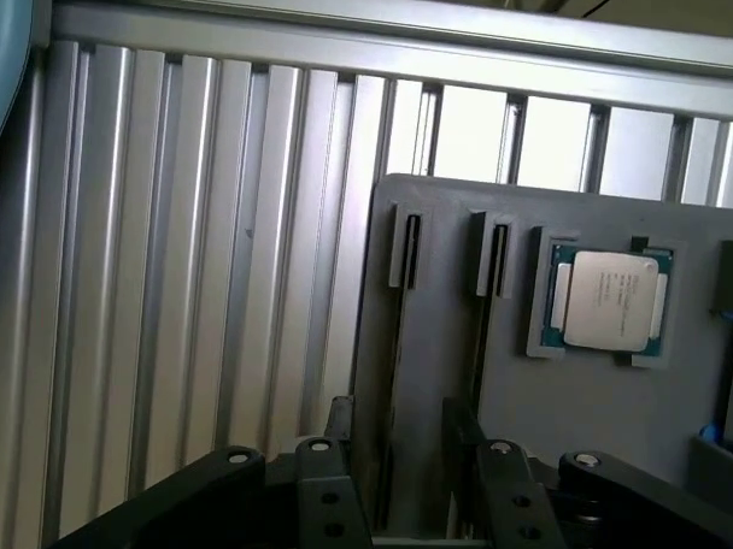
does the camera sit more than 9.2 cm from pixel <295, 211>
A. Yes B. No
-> A
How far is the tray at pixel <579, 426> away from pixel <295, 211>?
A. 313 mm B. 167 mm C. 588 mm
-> B
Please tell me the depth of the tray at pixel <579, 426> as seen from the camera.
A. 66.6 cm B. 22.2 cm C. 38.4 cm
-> B
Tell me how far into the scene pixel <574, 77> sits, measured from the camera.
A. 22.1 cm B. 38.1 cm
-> A
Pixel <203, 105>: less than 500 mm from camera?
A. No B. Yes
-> B
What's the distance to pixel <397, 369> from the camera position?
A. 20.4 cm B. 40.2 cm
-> A
